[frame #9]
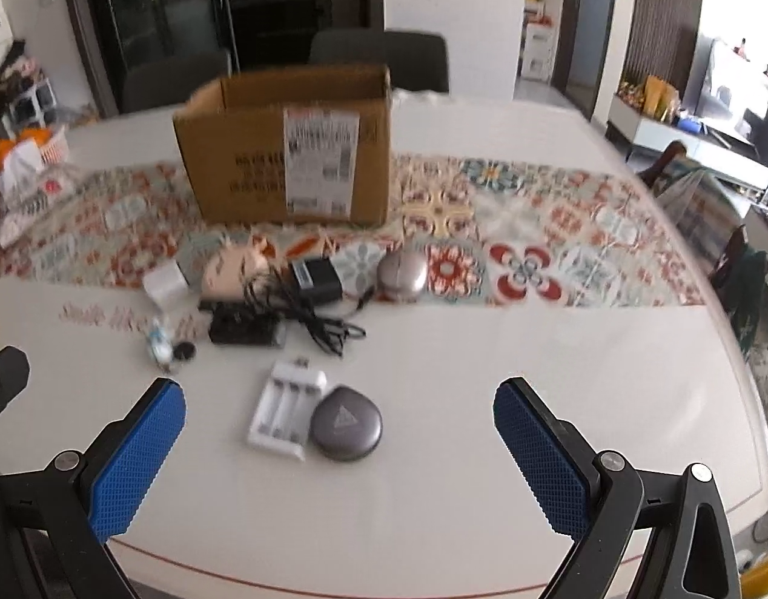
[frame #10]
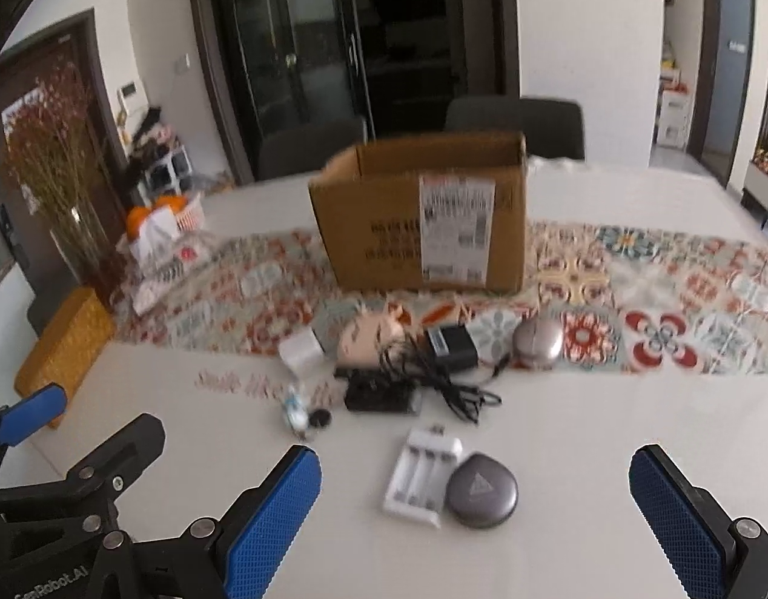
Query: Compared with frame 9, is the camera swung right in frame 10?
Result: no
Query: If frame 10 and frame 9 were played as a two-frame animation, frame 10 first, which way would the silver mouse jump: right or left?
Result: left
